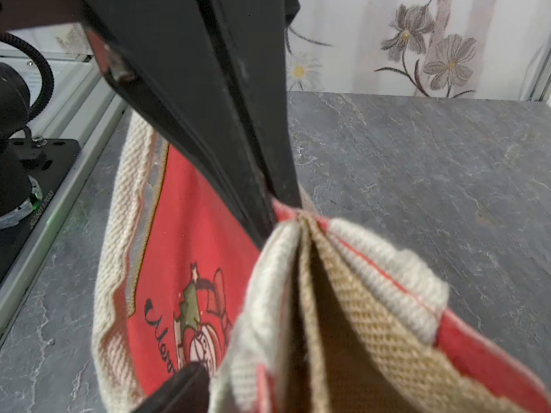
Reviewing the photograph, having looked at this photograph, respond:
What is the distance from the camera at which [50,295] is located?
37.2 cm

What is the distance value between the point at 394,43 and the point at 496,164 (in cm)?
27.1

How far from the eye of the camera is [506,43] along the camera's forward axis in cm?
58.0

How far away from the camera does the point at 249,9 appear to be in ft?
0.317

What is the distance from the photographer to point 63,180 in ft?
1.504

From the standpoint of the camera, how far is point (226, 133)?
3.99 inches

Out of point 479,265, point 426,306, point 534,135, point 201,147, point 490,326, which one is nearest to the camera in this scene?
point 426,306

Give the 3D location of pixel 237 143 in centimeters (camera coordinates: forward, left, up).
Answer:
(10.3, 0.9, 1.6)

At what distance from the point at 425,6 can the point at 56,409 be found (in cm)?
63.9

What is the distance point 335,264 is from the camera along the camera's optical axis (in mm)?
89

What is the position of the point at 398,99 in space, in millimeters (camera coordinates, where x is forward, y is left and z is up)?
(599, -213, 174)

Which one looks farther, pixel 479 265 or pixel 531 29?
pixel 531 29

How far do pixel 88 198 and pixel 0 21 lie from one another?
36.1 centimetres

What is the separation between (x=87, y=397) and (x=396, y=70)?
1.921 feet

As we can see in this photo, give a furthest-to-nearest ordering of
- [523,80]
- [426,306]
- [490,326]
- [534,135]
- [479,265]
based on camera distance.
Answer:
[523,80]
[534,135]
[479,265]
[490,326]
[426,306]

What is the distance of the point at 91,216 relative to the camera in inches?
16.99

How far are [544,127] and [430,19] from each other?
10.65 inches

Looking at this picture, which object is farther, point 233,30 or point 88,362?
point 88,362

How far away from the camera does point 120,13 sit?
9.0 centimetres

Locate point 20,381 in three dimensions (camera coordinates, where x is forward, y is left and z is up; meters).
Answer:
(0.325, 0.167, -0.111)

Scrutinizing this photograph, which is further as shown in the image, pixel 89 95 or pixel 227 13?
pixel 89 95

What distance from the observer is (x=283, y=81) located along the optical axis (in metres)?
0.103

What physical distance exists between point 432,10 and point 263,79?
0.602 meters
